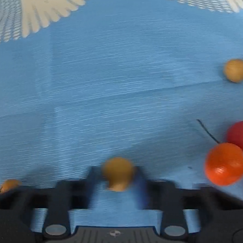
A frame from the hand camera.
* **the small tan fruit at pixel (117, 171) real width:** 0.9 inches
* **greater camera distance (the small tan fruit at pixel (117, 171), the blue cloth at pixel (94, 93)):** the blue cloth
* **Euclidean distance the small tan fruit at pixel (117, 171) to the blue cloth at pixel (94, 93):** 3.2 inches
